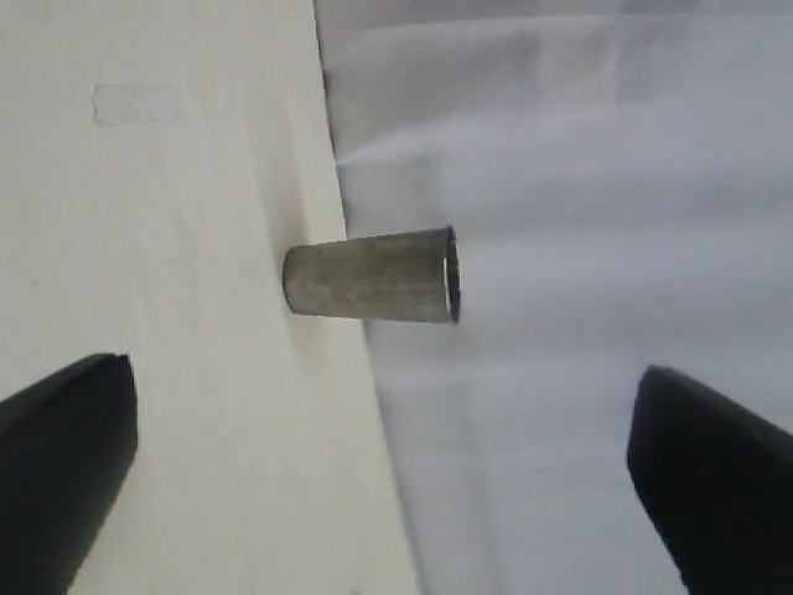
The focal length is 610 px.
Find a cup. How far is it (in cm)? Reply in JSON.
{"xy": [373, 277], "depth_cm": 50.6}
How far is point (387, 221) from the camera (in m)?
0.708
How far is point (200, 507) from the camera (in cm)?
37.7
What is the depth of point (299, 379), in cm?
54.0
